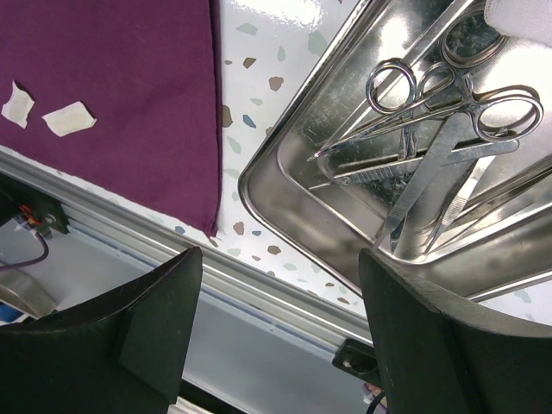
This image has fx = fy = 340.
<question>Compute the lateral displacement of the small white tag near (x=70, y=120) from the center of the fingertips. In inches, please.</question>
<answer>left by 7.8 inches</answer>
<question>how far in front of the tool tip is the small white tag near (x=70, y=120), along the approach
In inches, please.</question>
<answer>7.3 inches</answer>
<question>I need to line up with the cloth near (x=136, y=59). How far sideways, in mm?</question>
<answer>left by 102 millimetres</answer>
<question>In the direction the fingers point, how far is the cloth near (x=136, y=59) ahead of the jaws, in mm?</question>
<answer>152 millimetres</answer>
